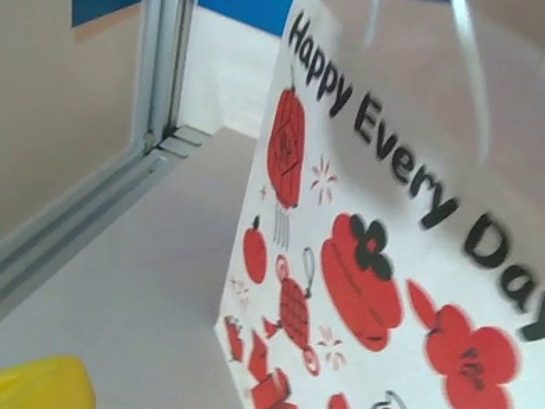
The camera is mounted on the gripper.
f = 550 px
Should the jaws be shifted right to match up with the bag at (444, 318)? Return a boolean. true
Approach-axis distance from fingertips to the bag at (444, 318), please. I need it in centimeters. No need to be exact. Tell me briefly. About 8 cm along the axis.
